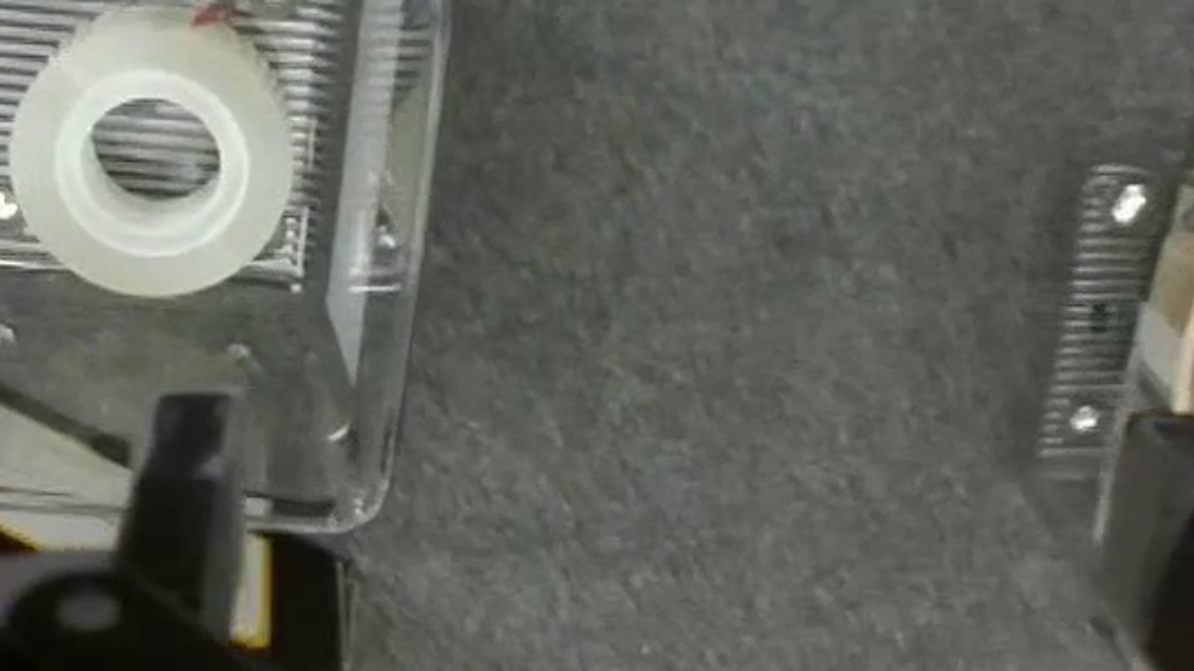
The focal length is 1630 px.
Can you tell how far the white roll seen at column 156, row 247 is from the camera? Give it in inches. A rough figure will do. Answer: Approximately 13 in
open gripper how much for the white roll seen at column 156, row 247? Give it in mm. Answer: Approximately 53 mm
